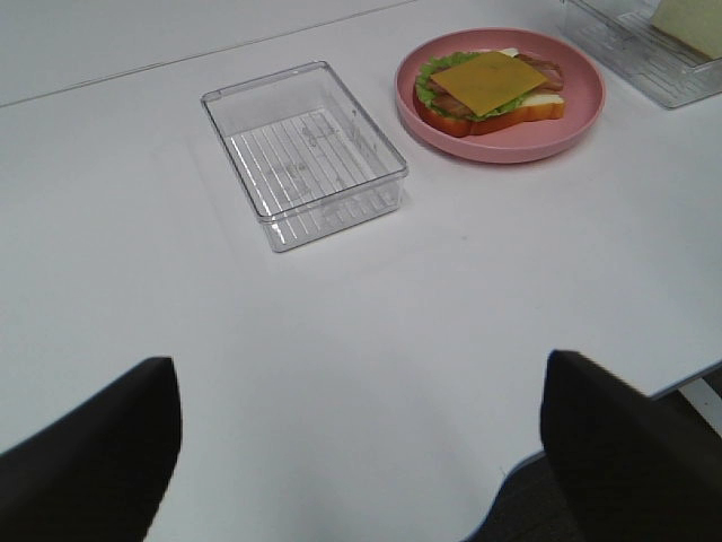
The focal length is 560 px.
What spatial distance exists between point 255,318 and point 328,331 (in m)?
0.06

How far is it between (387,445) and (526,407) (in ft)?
0.32

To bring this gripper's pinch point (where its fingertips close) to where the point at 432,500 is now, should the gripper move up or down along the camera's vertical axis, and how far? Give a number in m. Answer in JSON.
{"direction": "down", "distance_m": 0.122}

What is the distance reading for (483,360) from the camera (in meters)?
0.40

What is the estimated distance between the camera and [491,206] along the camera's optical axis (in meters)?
0.50

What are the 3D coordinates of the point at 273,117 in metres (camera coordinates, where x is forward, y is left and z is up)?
(0.587, 0.090, 0.135)

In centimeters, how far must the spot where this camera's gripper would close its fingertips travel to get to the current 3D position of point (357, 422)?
26.5

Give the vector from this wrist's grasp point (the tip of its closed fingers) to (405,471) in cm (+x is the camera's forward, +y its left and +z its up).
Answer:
(22.9, -2.9, -10.9)

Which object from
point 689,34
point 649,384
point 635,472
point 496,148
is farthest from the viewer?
point 689,34

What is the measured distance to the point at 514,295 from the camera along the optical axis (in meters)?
0.43

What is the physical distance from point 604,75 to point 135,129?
20.19 inches

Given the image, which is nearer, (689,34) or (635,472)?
(635,472)

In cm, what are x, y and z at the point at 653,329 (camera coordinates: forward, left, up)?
(41.0, -21.5, -6.0)

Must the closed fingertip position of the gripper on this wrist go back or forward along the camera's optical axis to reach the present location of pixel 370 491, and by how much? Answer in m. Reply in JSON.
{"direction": "forward", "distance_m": 0.222}

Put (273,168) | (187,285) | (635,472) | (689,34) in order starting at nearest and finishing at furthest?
(635,472) → (187,285) → (273,168) → (689,34)

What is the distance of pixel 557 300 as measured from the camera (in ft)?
1.41

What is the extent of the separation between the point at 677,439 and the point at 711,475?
0.01 meters

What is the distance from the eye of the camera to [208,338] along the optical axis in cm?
41.9

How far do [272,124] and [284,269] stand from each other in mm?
196

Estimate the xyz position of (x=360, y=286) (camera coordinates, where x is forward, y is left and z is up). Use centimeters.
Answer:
(44.6, -0.1, -3.2)

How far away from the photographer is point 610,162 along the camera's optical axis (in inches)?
20.88

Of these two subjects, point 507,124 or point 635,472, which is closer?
point 635,472

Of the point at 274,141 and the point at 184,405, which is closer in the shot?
the point at 184,405

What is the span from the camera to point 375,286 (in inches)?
17.52

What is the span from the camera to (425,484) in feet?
1.13

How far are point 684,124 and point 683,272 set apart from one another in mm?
198

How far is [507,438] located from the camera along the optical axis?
361mm
